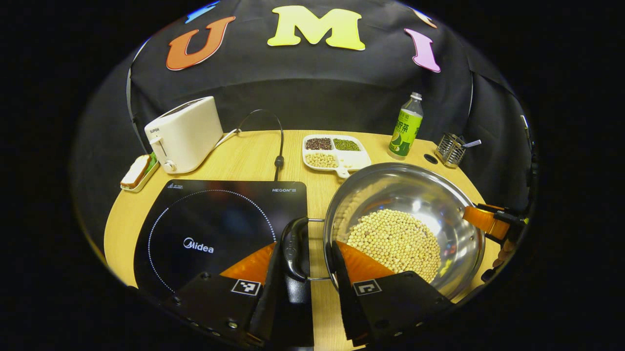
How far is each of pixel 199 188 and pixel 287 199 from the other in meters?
0.144

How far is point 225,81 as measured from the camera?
36.0 centimetres

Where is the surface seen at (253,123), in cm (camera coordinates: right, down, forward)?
(-20.0, -22.0, 48.7)

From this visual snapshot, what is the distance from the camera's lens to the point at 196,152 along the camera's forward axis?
0.891ft

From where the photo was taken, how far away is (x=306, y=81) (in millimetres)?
412

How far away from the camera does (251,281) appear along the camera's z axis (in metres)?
0.072

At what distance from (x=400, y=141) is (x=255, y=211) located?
1.117 ft

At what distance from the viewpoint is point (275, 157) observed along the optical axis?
0.328 meters

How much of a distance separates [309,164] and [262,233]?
0.169 metres

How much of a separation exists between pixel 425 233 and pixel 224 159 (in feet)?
1.401

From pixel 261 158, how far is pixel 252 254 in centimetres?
25.5

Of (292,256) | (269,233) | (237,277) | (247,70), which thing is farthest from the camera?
(247,70)

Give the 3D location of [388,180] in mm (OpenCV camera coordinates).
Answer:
(116, 3, 214)

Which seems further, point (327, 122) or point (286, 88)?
point (327, 122)

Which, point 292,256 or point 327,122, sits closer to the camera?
point 292,256

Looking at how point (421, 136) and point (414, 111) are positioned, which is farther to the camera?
point (421, 136)

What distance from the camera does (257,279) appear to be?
7.6 centimetres

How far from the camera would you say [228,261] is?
0.125 m

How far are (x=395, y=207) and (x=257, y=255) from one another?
210 millimetres

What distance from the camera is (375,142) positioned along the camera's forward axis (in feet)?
1.321

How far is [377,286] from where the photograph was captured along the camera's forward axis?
60 millimetres

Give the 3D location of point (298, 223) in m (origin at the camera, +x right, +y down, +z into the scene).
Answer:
(-0.012, 0.049, 0.145)

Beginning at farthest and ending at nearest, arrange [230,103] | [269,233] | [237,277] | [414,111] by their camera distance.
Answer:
1. [230,103]
2. [414,111]
3. [269,233]
4. [237,277]
